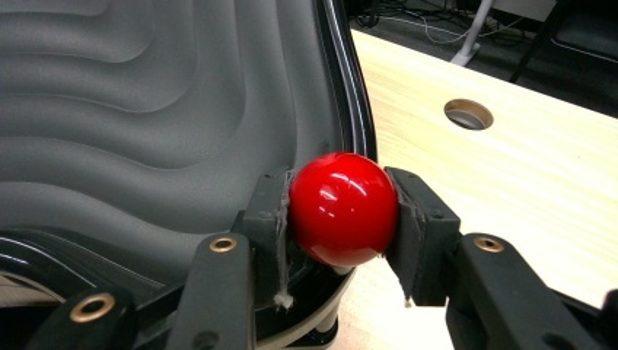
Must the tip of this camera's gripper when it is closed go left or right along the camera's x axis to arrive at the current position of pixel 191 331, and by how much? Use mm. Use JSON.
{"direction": "left", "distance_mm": 27}

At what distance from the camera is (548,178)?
0.911 ft

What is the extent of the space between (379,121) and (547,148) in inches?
6.34

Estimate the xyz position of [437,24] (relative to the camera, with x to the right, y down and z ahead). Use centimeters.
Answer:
(71.3, -83.0, 173.4)

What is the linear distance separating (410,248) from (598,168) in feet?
1.033

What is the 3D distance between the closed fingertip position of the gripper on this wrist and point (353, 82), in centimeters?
6.6

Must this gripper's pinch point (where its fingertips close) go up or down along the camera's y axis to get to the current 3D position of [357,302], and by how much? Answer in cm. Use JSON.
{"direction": "down", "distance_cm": 7.8}

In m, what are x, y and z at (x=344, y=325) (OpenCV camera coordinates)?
(0.023, 0.095, 0.199)

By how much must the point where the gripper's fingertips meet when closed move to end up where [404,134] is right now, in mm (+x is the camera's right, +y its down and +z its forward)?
(84, -45, 195)

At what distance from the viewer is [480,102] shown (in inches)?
13.46

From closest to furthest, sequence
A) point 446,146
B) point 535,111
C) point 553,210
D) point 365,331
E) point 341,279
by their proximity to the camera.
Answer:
1. point 341,279
2. point 365,331
3. point 553,210
4. point 446,146
5. point 535,111

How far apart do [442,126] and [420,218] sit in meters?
0.269

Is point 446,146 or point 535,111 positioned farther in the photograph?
point 535,111

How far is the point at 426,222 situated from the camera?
7.4 centimetres

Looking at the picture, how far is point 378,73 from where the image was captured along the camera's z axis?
1.217 ft

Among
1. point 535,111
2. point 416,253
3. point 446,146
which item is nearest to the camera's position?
point 416,253

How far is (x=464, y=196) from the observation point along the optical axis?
0.264 m

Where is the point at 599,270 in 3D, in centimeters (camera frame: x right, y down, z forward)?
(20.9, 6.9, 22.6)

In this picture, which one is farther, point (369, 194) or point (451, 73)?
point (451, 73)

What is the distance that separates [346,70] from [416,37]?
1.719 metres

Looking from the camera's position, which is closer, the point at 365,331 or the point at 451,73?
the point at 365,331

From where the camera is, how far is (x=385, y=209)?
0.087m

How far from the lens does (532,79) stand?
4.646 ft

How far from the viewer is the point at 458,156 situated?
29.2 cm

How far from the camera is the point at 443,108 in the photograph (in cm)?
33.7

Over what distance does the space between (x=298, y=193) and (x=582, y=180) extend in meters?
0.308

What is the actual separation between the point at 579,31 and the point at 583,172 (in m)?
0.857
